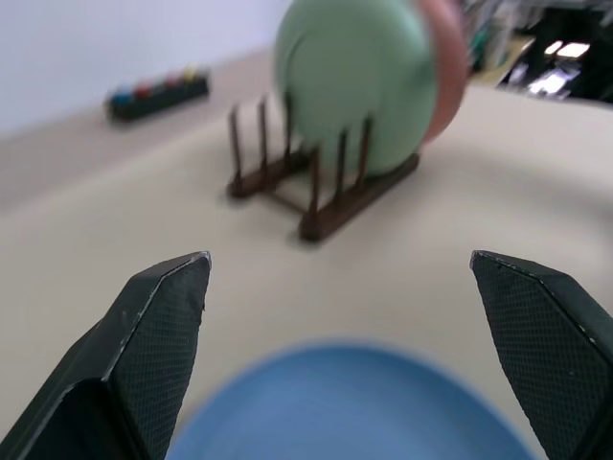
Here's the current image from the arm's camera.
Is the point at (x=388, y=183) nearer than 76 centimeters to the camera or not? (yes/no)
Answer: yes
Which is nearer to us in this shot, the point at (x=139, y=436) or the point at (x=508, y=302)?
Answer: the point at (x=139, y=436)
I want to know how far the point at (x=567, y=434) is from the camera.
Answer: around 6.5 centimeters
